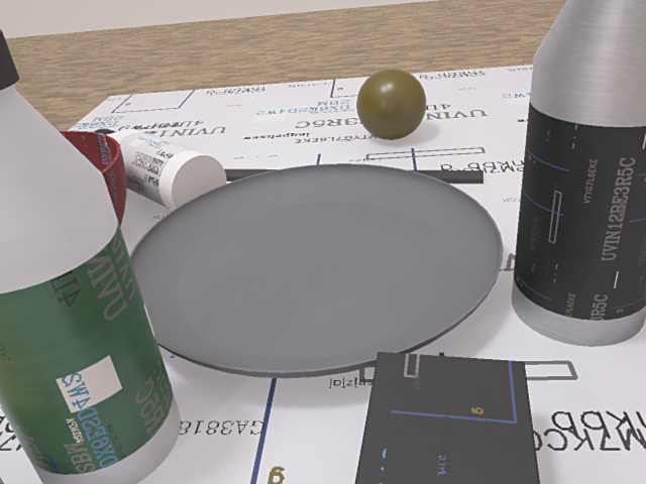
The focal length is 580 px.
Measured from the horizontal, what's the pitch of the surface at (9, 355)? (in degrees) 90
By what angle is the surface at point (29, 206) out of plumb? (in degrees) 26
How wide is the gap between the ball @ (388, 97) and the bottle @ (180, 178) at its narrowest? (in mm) 128
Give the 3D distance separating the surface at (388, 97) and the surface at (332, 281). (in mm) 194
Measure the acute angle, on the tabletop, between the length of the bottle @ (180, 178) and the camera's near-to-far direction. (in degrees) 43
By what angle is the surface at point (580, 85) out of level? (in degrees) 90
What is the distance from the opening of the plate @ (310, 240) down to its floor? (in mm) 16
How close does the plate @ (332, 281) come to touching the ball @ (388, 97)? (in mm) 73
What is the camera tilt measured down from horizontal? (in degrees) 31
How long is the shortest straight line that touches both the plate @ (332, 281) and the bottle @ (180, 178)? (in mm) 8
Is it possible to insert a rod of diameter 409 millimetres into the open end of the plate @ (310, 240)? No.
